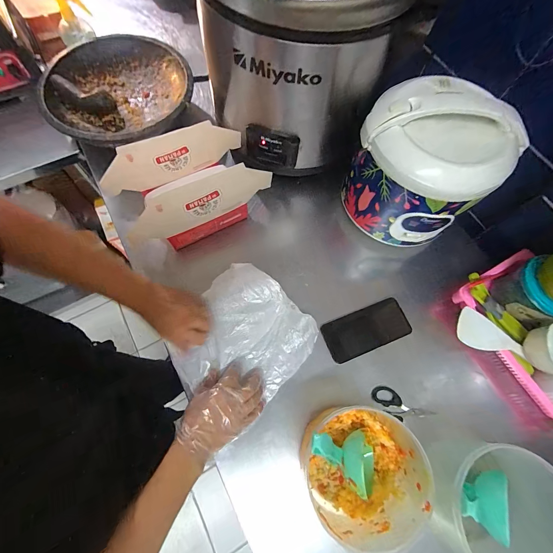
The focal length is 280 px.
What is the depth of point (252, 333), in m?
0.507
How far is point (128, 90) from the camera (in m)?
0.664
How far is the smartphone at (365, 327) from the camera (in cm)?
56.0
